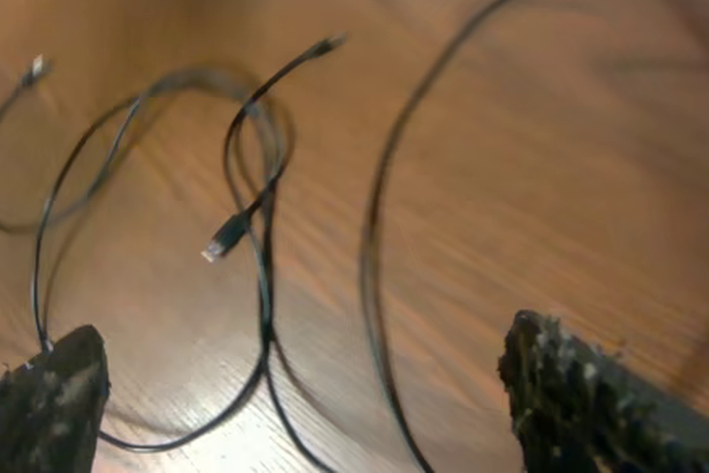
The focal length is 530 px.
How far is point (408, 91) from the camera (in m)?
0.405
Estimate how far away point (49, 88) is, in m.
0.527
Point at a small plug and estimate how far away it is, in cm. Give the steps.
Location: (227, 237)
Endpoints: (206, 258), (246, 217)
Size in pixels = sqrt((246 - 206)^2 + (258 - 217)^2) = 57 px
True size ≈ 4.6 cm
Depth = focal length * true size / size in pixels = 530 * 4.6 / 57 = 42.8 cm
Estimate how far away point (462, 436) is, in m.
0.334
